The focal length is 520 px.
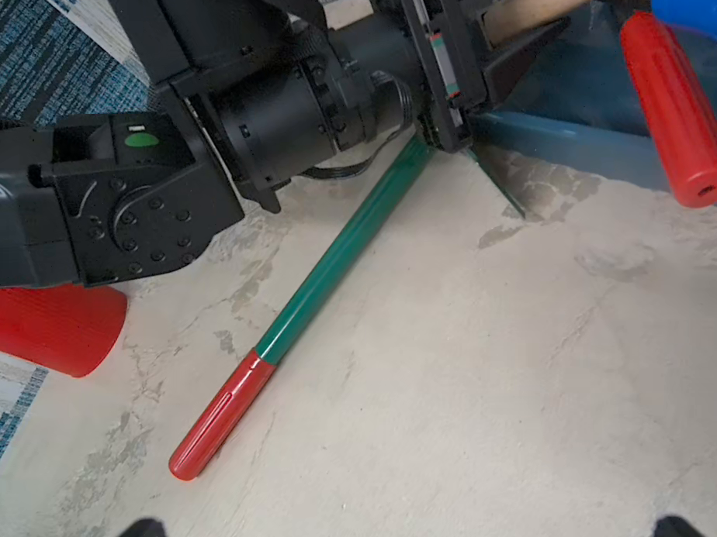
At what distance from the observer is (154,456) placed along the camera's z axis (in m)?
0.507

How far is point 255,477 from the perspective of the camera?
41.8 centimetres

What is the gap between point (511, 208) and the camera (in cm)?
38.3

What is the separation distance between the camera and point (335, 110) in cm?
26.5

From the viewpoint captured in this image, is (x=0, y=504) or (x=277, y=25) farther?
(x=0, y=504)

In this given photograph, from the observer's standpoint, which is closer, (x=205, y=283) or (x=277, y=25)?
(x=277, y=25)

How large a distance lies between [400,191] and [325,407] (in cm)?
17.8

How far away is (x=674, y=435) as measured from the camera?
255 millimetres

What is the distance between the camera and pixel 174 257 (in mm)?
264

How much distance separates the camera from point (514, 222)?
0.376 metres

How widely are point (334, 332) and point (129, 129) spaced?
237 mm

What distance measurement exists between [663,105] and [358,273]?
10.82 inches

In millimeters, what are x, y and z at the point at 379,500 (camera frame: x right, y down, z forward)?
(15, 141, 344)

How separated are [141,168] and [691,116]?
0.791ft

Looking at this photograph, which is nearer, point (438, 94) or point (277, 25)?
point (277, 25)

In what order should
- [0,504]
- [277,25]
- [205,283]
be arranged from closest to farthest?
[277,25]
[205,283]
[0,504]

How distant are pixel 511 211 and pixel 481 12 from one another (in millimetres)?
152

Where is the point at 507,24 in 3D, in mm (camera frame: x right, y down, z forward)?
(84, -127, 283)

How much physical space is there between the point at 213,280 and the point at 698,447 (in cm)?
47.5

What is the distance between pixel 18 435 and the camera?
2.263 feet

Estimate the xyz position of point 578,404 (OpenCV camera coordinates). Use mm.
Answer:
(127, 73, 291)

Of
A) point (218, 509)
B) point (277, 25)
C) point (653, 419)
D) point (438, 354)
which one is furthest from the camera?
point (218, 509)

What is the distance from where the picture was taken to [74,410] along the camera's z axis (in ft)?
2.077
